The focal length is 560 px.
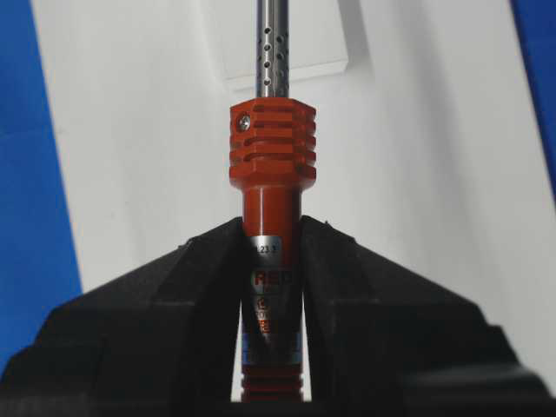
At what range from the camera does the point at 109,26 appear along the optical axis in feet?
0.870

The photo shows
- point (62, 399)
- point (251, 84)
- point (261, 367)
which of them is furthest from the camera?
point (251, 84)

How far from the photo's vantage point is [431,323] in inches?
3.03

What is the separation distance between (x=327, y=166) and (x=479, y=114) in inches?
2.97

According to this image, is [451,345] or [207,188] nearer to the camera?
[451,345]

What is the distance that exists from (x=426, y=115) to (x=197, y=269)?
0.191 m

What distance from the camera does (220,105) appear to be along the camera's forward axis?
26.3cm

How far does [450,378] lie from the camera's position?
6.8 centimetres

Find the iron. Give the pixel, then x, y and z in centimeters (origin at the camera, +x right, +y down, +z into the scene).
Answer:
(270, 164), at (-0.1, -1.4, 14.8)

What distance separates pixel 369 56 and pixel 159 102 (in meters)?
0.101

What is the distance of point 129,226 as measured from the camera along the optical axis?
0.259 m

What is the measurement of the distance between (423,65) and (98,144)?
0.156m

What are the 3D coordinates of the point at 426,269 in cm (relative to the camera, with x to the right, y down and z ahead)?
(7.0, 2.4, 25.9)

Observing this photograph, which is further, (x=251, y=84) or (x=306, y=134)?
(x=251, y=84)

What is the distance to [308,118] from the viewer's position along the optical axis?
0.156 metres

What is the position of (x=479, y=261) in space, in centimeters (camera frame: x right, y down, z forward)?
(9.4, 2.0, 26.0)

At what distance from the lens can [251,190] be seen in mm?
153

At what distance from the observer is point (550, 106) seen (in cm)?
27.0
